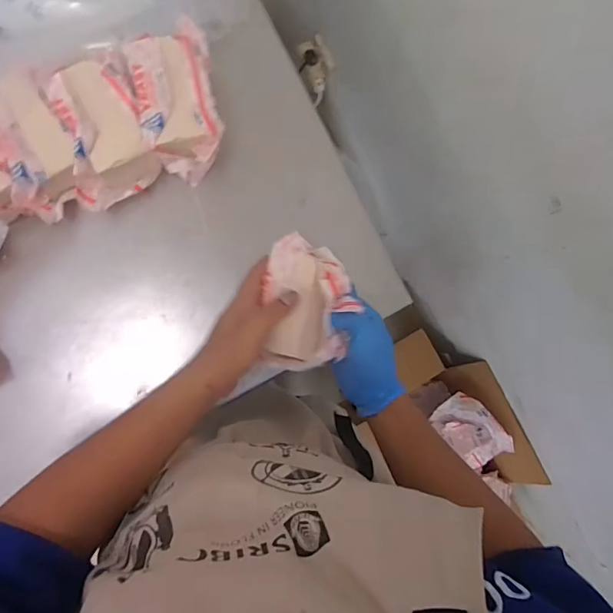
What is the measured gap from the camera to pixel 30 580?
0.312m

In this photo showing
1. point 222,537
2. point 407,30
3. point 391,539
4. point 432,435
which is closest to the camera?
point 391,539

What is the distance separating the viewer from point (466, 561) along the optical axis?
10.15 inches

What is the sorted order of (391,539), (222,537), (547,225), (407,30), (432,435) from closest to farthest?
(391,539), (222,537), (432,435), (547,225), (407,30)

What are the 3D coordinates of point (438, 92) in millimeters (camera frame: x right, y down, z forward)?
(266, -433, 921)

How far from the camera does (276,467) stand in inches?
14.17

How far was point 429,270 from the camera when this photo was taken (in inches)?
42.52

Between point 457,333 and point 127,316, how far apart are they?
84.4 centimetres

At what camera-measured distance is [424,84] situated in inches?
36.92

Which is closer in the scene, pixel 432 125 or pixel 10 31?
pixel 10 31

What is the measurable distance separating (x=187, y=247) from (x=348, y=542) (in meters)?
0.410

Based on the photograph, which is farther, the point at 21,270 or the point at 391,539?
the point at 21,270

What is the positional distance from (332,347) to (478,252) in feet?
1.769

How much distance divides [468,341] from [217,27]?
2.818 ft

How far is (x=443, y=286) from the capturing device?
1076mm

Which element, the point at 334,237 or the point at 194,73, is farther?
the point at 334,237

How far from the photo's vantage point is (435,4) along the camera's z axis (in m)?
0.837

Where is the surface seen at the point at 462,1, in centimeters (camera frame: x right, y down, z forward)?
(27.4, -53.4, 79.8)

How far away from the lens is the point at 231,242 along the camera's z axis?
587 millimetres

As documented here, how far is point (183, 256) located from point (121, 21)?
0.321m

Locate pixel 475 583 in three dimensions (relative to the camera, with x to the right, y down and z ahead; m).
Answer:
(0.092, 0.151, 0.248)

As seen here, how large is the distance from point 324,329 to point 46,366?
0.345m

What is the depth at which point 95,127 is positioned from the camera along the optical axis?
50.0cm
